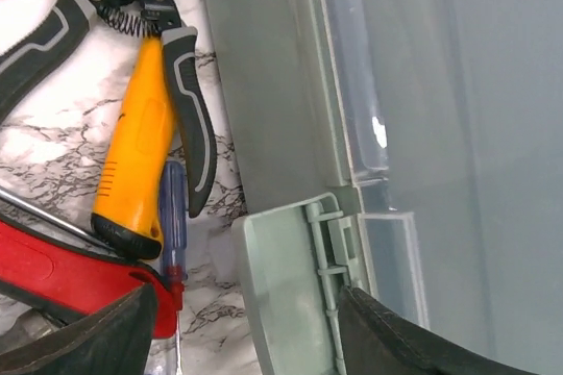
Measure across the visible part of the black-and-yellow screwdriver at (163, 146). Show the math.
Physical size ≈ 12.7 cm
Edge pixels: (139, 257), (190, 27)
Apparent size = √((190 - 139)² + (257 - 27)²) = 236 px
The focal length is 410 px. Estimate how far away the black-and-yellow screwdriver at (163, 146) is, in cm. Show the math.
Distance = focal length · physical size / apparent size = 410 · 12.7 / 236 = 22.1 cm
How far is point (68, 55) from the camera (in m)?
0.203
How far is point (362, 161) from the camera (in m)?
0.183
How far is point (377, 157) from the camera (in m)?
0.186
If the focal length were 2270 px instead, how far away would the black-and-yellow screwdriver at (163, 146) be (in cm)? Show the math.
Distance = focal length · physical size / apparent size = 2270 · 12.7 / 236 = 122.2 cm
